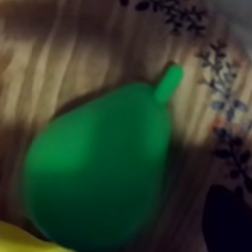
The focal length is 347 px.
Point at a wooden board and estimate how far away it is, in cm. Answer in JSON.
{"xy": [54, 35], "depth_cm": 18.1}
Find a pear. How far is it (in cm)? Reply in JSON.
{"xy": [97, 169], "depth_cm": 13.4}
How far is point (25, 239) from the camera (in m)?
0.17
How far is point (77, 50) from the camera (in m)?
0.18
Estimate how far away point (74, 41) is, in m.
0.18
